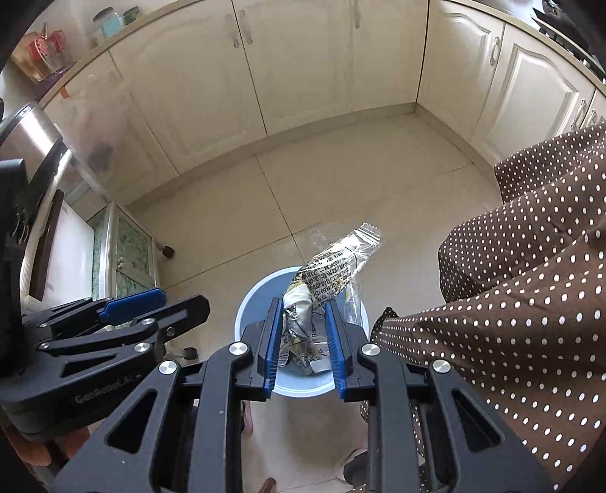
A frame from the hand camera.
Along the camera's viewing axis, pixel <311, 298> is 5.3 inches out.
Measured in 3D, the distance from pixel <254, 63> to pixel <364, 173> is 24.0 inches.
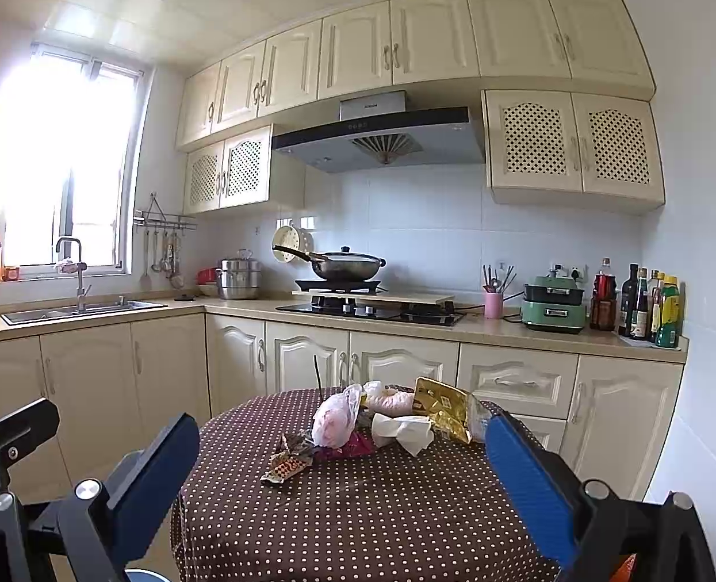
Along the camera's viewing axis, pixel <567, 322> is 42.2 inches out.
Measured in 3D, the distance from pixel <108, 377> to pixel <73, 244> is 32.4 inches.
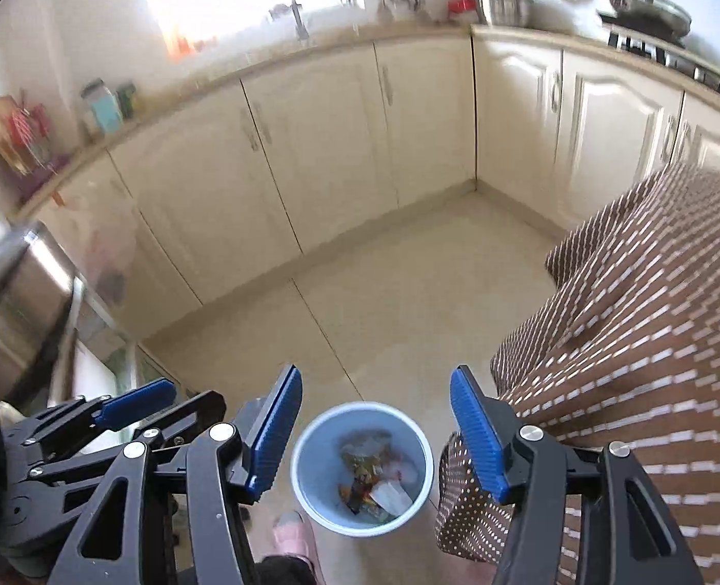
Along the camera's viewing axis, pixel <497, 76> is 34.9 inches out.
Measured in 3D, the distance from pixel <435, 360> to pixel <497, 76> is 40.7 inches.
